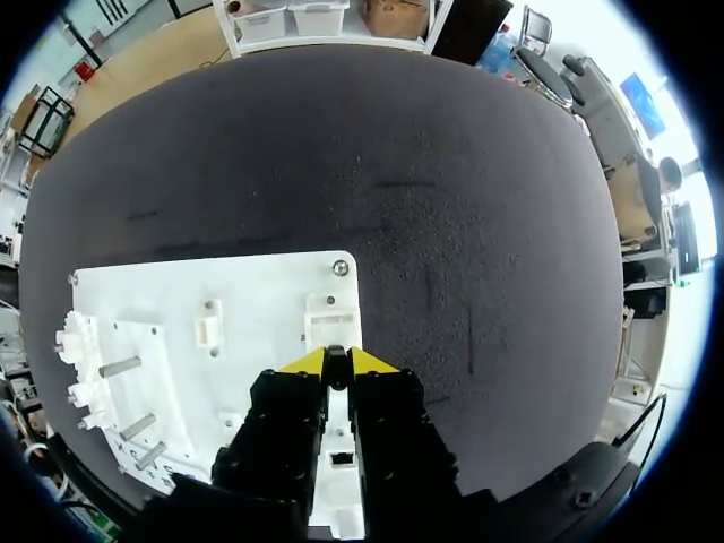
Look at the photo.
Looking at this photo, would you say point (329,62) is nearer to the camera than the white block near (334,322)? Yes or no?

no

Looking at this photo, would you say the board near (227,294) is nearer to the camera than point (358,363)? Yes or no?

no

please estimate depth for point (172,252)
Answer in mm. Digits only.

141

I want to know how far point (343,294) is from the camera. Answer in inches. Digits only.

5.5

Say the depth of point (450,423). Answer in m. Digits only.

0.146

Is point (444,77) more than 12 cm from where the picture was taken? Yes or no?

yes

